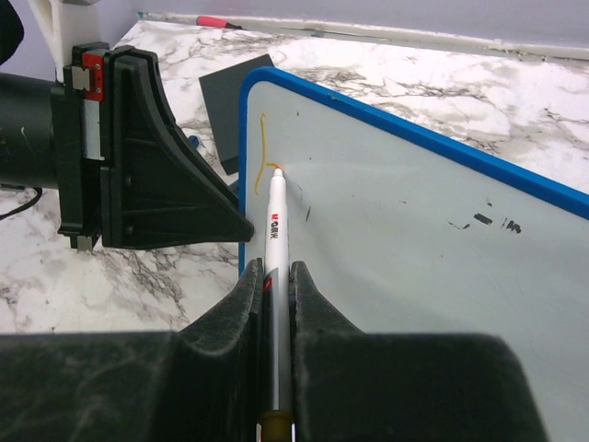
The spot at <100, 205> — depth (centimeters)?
19.4 cm.

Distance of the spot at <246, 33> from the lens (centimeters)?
55.6 cm.

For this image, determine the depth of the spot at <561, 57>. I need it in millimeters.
425 mm.

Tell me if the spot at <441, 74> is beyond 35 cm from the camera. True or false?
True.

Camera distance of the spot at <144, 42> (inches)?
23.2 in.

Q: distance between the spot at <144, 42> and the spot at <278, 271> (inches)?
23.9 in.

